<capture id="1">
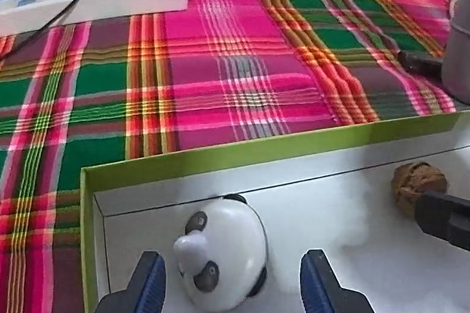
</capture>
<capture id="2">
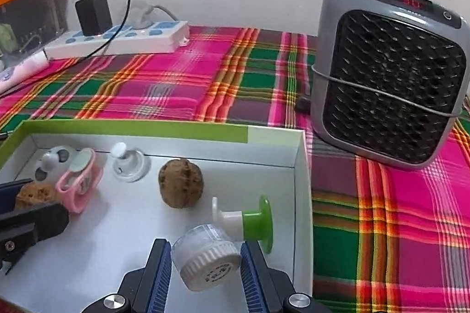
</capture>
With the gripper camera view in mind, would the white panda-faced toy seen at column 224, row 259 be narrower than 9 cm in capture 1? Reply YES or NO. YES
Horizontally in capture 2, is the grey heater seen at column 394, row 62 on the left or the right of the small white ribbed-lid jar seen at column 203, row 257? right
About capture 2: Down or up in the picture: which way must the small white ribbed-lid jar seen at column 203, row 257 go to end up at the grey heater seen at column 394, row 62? up
